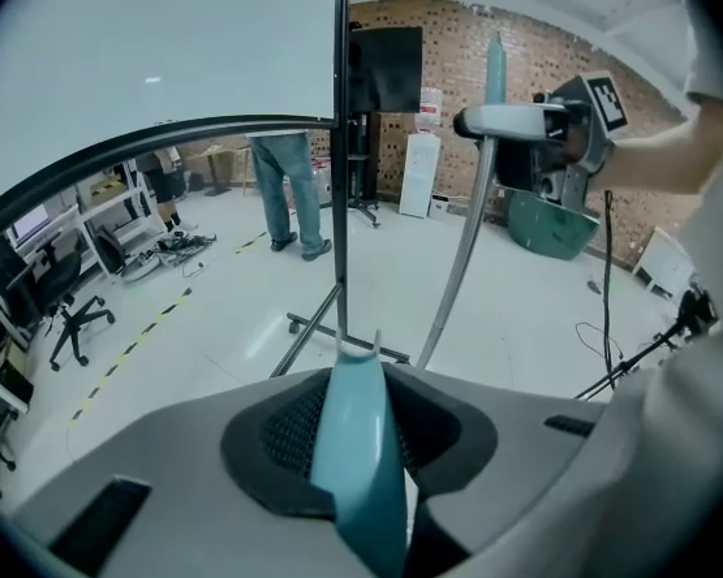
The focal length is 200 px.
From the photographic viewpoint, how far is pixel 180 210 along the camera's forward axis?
2.020 metres

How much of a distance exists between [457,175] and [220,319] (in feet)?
7.813

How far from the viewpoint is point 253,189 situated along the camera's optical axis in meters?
2.303

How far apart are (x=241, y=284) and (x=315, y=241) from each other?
52.7 cm

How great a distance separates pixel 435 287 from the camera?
112.6cm

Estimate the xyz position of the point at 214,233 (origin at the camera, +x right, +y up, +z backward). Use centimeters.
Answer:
(-134.9, 48.9, -147.6)

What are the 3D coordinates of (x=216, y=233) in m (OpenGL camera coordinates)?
(-1.331, 0.492, -1.492)

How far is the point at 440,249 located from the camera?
4.747 ft

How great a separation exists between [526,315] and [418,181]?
4.700 ft

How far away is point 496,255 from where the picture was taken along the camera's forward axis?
4.681 ft

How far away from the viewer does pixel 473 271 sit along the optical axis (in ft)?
4.107

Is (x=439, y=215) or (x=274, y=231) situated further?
(x=439, y=215)

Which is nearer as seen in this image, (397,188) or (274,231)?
(274,231)

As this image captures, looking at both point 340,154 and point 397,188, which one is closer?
point 340,154

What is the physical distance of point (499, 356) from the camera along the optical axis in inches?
31.20

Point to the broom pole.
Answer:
[463,266]

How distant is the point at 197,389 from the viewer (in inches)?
23.22

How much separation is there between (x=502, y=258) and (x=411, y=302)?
1018 millimetres
